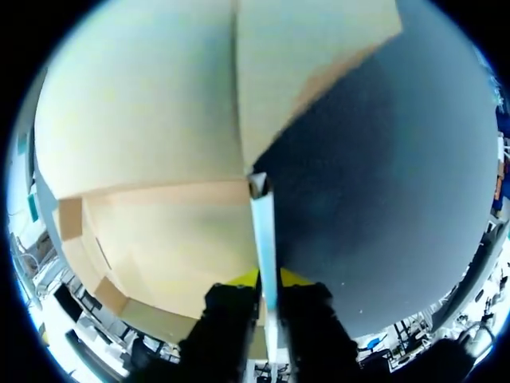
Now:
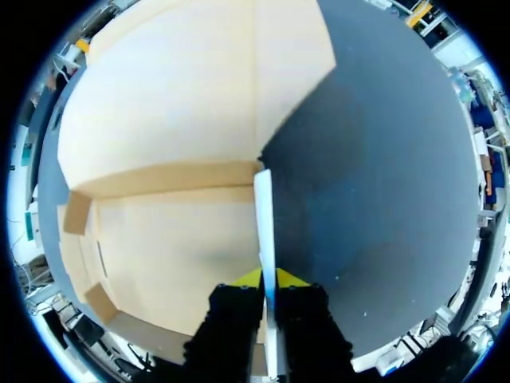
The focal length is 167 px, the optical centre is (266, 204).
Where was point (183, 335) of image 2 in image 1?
[188, 320]
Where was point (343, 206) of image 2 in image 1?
[368, 217]
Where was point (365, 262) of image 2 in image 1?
[374, 270]
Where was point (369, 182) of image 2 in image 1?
[401, 192]
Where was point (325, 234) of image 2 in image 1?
[341, 245]
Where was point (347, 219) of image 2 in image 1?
[368, 231]
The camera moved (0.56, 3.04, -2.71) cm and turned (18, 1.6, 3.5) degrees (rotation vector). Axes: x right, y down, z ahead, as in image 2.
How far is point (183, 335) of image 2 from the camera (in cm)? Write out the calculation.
Match in image 1: (188, 320)
Lens distortion: too large to triangulate
Depth: about 10.9 cm
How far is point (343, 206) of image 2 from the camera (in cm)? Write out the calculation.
Match in image 1: (368, 217)
Lens distortion: too large to triangulate
Depth: about 11.1 cm
